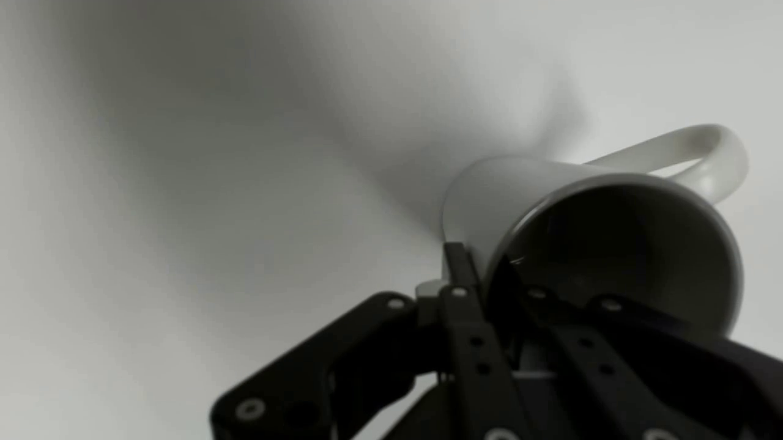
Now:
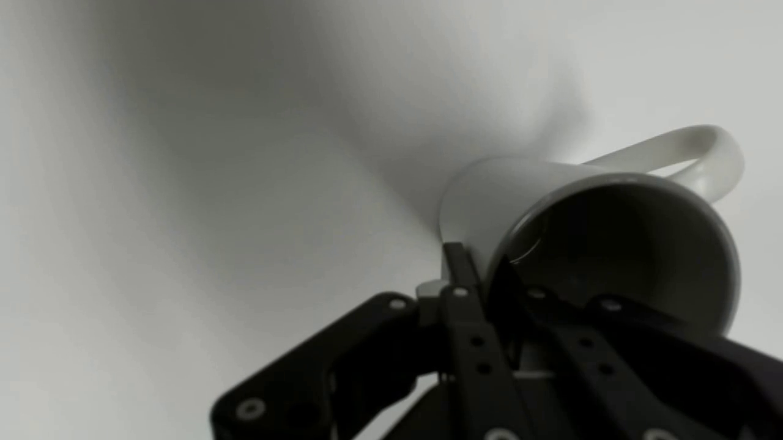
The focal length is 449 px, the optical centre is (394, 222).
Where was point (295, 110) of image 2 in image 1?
[265, 64]
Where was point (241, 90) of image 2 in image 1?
[206, 45]
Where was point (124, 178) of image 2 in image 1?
[88, 146]
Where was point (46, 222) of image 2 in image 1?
[9, 196]
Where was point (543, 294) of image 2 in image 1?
on the gripper
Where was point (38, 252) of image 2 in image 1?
[2, 229]
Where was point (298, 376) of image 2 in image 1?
on the gripper
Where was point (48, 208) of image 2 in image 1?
[10, 181]
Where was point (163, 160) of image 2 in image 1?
[128, 124]
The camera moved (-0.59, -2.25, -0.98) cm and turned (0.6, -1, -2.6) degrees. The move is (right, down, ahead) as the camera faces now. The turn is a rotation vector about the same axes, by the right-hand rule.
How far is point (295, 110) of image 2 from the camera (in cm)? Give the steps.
Match in image 1: (265, 64)
Lens distortion: small
With the camera's turn undone = (265, 64) rotated by (-0.6, 1, 2.6) degrees = (281, 65)
Parallax in y = 65 - 110 = -45 px
Pixels from centre = 65 - 222 = -157 px
Depth = (focal length × move down - pixels from centre × move ahead) / parallax = (449 × (-2.25) - (-157) × (-0.98)) / (-45) = (-1010.25 - 153.86) / (-45) = -1164.11 / (-45) = 25.9 cm
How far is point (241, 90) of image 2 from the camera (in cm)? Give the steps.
Match in image 1: (206, 45)
Lens distortion: small
With the camera's turn undone = (206, 45) rotated by (-0.6, 1, 2.6) degrees = (224, 44)
Parallax in y = 44 - 90 = -46 px
Pixels from centre = 44 - 222 = -178 px
Depth = (focal length × move down - pixels from centre × move ahead) / parallax = (449 × (-2.25) - (-178) × (-0.98)) / (-46) = (-1010.25 - 174.44) / (-46) = -1184.69 / (-46) = 25.8 cm
